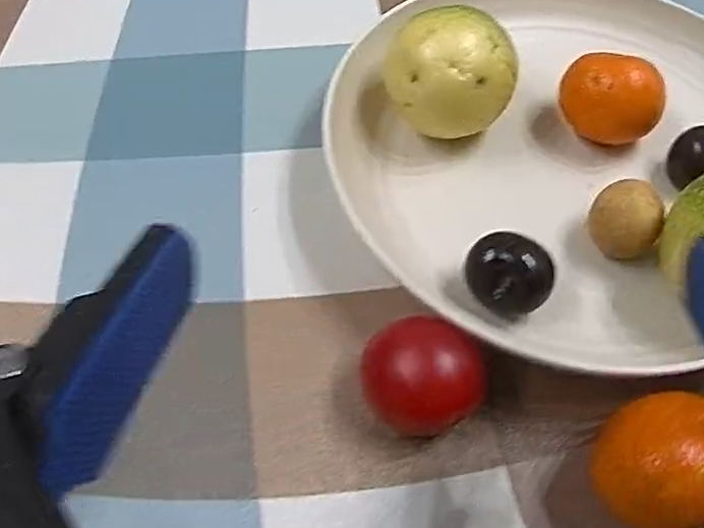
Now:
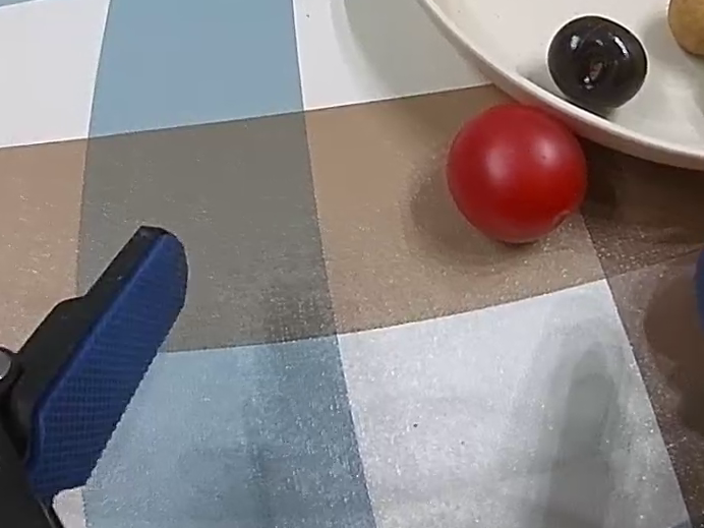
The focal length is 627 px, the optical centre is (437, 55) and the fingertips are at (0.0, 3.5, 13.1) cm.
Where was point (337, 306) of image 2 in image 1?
[260, 475]
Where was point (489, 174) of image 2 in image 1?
[394, 379]
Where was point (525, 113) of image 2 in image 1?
[429, 326]
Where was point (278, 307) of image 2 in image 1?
[209, 471]
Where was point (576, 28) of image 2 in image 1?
[490, 243]
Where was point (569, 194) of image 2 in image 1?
[467, 397]
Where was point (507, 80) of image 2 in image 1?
[415, 294]
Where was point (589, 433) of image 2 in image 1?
out of view
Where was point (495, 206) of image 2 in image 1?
[400, 405]
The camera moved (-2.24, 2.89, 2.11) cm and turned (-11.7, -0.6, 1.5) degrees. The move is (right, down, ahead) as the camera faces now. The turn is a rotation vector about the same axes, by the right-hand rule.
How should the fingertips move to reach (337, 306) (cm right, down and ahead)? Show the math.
In image 1: (260, 475)
Lens distortion: too large to triangulate
Depth by eye ≈ 15.8 cm
Right of the camera ≈ -2.7 cm
Down from the camera ≈ 6.8 cm
Offset = (right, down, depth) − fingertips = (-2.7, 6.8, 15.8) − (0.0, 3.5, 13.1) = (-2.7, 3.3, 2.7) cm
Between the fingers? no
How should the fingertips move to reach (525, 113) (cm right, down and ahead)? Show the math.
In image 1: (429, 326)
Lens distortion: large, but it has little effect on this depth
Corrected for the turn = (429, 326) rotated by (11.7, 0.6, -1.5) degrees = (441, 185)
Parallax in x = 441 − 525 = -84 px
Pixels from centre = 441 − 437 = 4 px
Depth = (focal length × move right − pixels from centre × move ahead) / parallax = (627 × (-2.24) − 4 × 2.11) / (-84) = (-1404.48 − 8.44) / (-84) = -1412.92 / (-84) = 16.8 cm
Right of the camera = (x − centre x) × depth / focal length = (525 − 437) × 16.8 / 627 = 2.4 cm
Down from the camera = (y − centre y) × depth / focal length = (113 − 55) × 16.8 / 627 = 1.6 cm
Offset = (right, down, depth) − fingertips = (2.4, 1.6, 16.8) − (0.0, 3.5, 13.1) = (2.4, -1.9, 3.7) cm
Between the fingers? no
